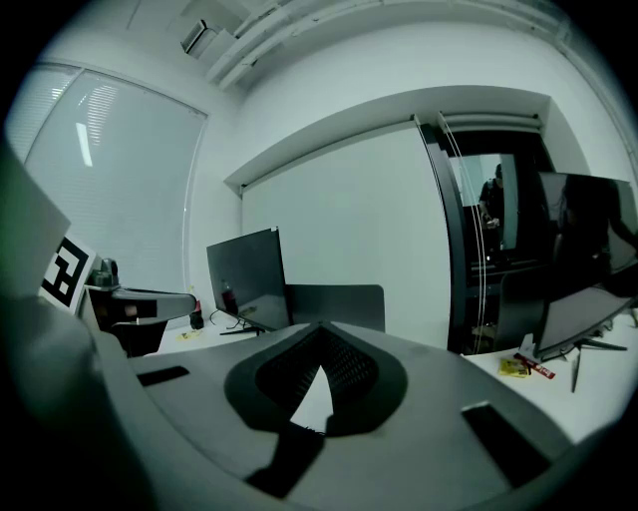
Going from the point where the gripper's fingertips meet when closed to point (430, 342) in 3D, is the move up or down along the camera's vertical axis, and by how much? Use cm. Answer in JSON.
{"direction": "down", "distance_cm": 34.6}

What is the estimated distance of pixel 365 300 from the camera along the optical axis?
17.69 inches

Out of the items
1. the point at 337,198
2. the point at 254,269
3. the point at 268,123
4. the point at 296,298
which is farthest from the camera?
the point at 268,123

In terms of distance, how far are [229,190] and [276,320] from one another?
1.160 meters

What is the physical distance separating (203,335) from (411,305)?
1.011 metres

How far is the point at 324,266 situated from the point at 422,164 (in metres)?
0.673

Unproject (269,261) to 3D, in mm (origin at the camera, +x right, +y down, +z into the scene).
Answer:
(-164, 38, 476)

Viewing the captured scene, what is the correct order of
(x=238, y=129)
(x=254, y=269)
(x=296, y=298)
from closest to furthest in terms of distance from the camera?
(x=254, y=269) < (x=296, y=298) < (x=238, y=129)

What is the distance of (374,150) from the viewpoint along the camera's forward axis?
2.130 feet

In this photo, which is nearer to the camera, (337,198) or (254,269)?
(254,269)

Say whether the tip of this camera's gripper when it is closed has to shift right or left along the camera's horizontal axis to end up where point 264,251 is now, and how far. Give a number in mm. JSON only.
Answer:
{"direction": "left", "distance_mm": 177}

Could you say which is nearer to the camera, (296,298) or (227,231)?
(296,298)

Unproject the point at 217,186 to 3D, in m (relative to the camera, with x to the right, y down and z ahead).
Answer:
(-0.822, -0.514, 1.029)

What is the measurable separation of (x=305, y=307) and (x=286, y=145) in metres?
0.894

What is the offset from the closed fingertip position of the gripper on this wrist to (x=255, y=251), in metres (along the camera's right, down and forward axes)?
(-0.221, -0.050, 0.405)

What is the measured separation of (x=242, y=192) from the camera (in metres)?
1.177

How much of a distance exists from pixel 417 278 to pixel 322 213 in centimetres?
54.7

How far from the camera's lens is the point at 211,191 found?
0.986 metres

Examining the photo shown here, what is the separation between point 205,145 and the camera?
91.2cm

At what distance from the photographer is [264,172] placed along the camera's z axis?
103.3 centimetres

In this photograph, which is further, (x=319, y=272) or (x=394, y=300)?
(x=319, y=272)

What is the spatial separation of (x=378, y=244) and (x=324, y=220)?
0.299 m

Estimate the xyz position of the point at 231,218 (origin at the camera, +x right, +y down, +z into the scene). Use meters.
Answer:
(-0.725, -0.263, 1.128)

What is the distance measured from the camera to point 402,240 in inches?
23.22

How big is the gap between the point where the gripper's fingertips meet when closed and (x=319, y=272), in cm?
67.6

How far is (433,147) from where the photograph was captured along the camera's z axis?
0.551 m

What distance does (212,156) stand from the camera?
975mm
